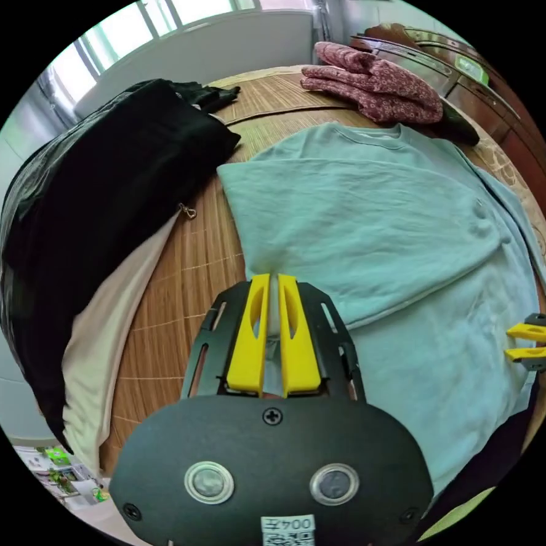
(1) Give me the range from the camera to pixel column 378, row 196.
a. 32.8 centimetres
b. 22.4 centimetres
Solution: b
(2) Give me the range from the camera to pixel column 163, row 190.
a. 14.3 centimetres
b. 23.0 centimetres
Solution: b
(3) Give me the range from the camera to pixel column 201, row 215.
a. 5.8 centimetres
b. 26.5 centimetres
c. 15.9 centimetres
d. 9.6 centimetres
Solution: b
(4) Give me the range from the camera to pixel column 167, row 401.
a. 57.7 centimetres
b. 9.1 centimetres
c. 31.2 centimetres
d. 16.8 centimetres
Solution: d
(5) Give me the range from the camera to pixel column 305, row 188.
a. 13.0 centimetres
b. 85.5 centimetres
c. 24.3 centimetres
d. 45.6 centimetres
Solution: c
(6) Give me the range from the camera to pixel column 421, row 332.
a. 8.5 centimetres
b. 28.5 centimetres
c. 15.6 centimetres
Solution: c
